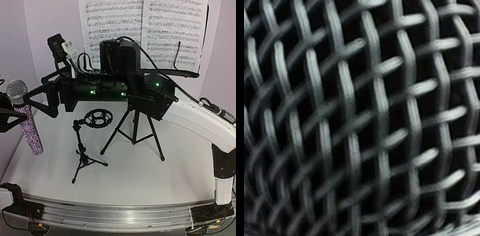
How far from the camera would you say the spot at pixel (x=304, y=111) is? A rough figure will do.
In this image, the depth of the spot at pixel (x=304, y=111) is roughly 4 cm.
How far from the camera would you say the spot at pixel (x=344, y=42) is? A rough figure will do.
In this image, the depth of the spot at pixel (x=344, y=42) is roughly 4 cm.
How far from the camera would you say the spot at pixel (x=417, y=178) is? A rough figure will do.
In this image, the depth of the spot at pixel (x=417, y=178) is roughly 4 cm.
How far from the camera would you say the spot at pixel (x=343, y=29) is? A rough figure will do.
In this image, the depth of the spot at pixel (x=343, y=29) is roughly 4 cm.
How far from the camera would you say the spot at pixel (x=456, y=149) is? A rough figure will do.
In this image, the depth of the spot at pixel (x=456, y=149) is roughly 4 cm.
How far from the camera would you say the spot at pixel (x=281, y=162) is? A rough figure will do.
In this image, the depth of the spot at pixel (x=281, y=162) is roughly 4 cm.
